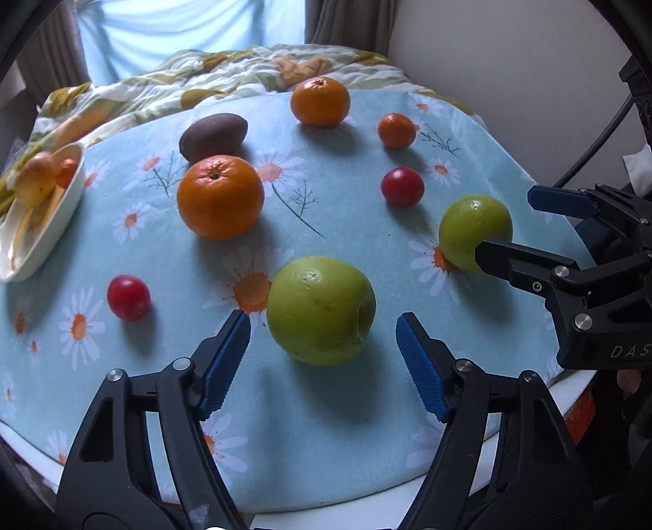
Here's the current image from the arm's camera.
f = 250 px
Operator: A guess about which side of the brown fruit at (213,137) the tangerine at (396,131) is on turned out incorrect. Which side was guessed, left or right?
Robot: Left.
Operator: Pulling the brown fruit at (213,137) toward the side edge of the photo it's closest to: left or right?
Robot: Left.
